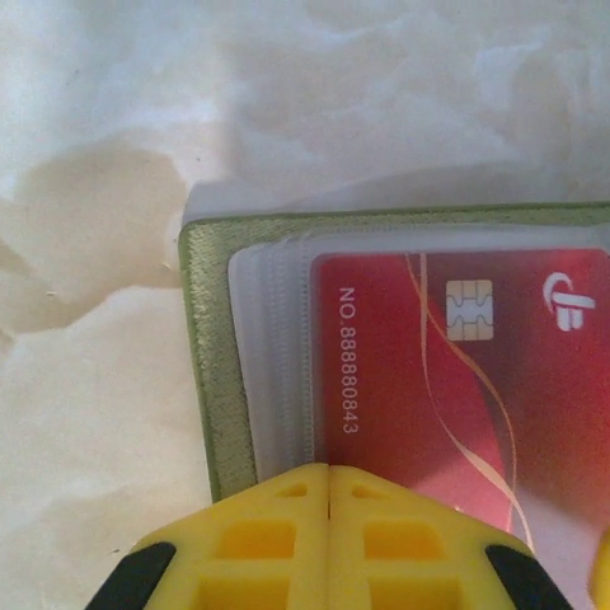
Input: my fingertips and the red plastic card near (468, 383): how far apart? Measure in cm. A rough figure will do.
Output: Around 3 centimetres.
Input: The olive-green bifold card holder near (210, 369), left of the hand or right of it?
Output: Left.
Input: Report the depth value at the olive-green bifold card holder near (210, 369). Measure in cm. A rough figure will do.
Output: Around 9 centimetres.
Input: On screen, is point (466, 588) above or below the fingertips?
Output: Below.
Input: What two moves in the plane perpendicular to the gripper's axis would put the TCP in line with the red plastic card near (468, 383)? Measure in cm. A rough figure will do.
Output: Right 2 centimetres / up 2 centimetres.
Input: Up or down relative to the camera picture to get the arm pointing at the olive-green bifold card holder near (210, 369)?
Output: Up.
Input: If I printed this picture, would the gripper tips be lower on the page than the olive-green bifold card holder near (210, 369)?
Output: Yes.
